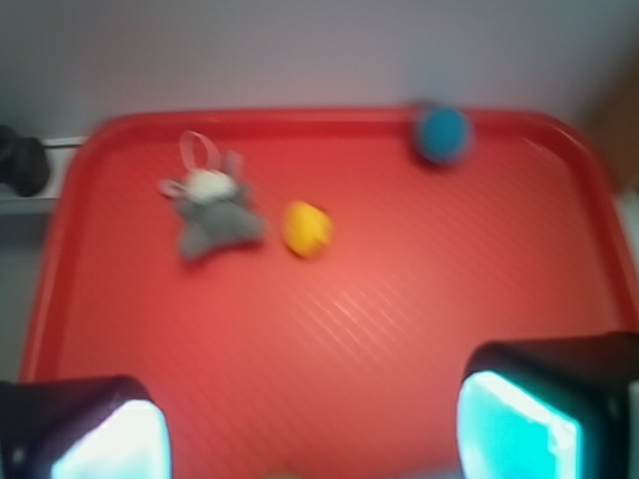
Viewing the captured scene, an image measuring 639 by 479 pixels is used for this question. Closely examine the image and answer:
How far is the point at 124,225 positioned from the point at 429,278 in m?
0.22

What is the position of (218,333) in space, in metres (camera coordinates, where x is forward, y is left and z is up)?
(0.254, 0.066, -0.061)

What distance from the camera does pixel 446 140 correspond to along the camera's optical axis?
27.5 centimetres

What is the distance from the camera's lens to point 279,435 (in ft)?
0.77

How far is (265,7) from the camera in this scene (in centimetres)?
22.9

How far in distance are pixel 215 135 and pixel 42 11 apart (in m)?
0.13

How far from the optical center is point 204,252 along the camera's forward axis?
0.806 feet

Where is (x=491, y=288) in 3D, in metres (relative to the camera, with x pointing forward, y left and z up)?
(0.269, -0.119, -0.034)

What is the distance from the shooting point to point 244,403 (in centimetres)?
23.9

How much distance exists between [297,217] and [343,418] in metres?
0.13

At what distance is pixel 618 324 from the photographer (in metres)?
0.26

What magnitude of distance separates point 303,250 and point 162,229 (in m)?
0.10

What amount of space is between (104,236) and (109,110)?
10.0 cm

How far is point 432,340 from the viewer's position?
25.6cm

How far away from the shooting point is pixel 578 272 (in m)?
0.28

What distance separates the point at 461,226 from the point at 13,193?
34.3cm

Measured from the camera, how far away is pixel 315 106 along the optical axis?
0.30m

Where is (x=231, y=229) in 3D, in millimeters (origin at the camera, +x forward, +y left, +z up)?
(247, 55, 6)
